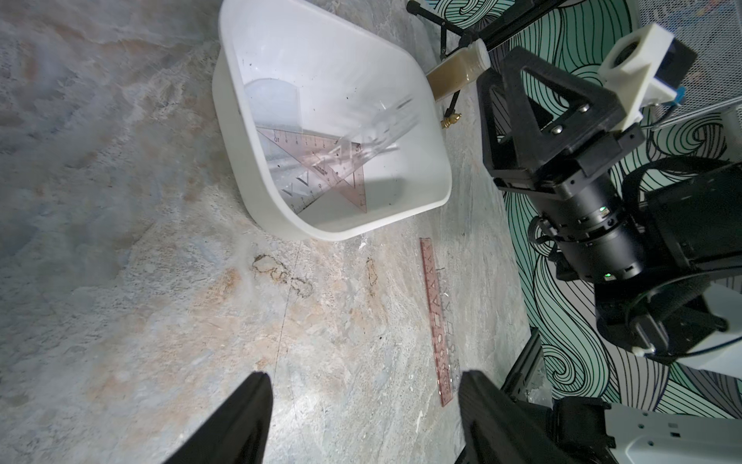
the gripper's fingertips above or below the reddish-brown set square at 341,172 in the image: Below.
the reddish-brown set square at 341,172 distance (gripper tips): 21.3 cm.
